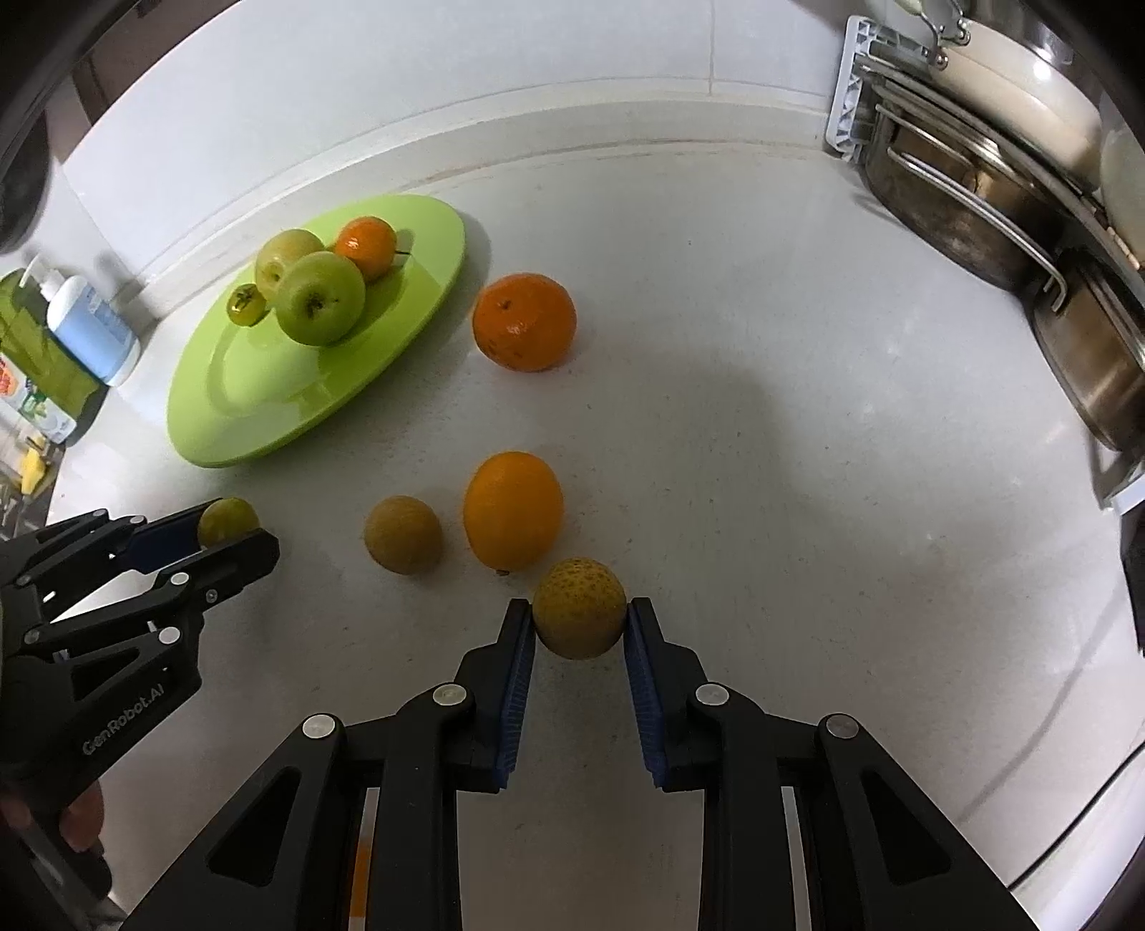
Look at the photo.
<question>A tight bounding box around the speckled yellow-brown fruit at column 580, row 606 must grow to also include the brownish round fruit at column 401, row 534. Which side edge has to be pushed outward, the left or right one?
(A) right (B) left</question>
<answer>(B) left</answer>
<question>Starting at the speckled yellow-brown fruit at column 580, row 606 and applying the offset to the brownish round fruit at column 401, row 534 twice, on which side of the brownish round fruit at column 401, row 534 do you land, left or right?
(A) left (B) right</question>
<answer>(A) left</answer>
